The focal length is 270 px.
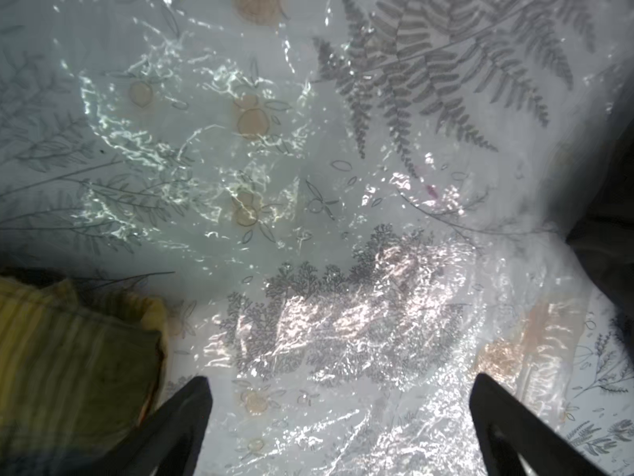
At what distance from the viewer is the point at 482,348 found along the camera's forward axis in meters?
0.154

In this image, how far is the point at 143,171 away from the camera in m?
0.115

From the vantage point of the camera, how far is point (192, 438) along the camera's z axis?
0.088 m

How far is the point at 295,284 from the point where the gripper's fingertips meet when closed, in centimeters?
5.0

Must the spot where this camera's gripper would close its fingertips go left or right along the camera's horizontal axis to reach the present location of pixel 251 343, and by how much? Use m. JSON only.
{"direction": "left", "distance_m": 0.040}

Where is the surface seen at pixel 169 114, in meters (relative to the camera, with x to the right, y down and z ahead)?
(-0.058, -0.046, 0.110)

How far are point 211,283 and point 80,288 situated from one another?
5.4cm

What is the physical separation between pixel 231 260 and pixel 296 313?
40 mm

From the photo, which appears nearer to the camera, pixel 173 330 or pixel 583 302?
pixel 173 330

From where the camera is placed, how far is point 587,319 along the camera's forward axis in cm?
15.7

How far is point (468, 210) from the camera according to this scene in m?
0.132

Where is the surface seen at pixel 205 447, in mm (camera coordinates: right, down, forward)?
(-59, 106, 149)

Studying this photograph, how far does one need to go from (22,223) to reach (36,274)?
0.79 inches

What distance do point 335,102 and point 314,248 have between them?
0.062 m

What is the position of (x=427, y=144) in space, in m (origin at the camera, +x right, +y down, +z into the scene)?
(0.053, -0.042, 0.123)

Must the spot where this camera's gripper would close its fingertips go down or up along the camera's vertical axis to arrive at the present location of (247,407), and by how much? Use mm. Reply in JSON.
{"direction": "down", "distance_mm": 35}

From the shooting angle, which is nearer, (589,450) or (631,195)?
(631,195)

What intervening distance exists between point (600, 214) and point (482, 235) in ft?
0.174

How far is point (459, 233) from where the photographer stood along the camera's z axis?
13.5cm

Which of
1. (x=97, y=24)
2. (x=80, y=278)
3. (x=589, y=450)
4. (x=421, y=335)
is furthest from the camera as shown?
(x=589, y=450)

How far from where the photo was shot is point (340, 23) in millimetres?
108

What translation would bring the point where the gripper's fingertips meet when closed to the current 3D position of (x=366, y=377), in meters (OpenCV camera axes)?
(0.022, 0.024, 0.054)

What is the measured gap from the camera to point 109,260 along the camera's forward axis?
0.399 feet

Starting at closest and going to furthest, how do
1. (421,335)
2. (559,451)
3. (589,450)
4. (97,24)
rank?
(559,451) < (97,24) < (421,335) < (589,450)

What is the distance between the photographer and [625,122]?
0.425ft

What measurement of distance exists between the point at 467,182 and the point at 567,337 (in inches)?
4.85

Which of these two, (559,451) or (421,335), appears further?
(421,335)
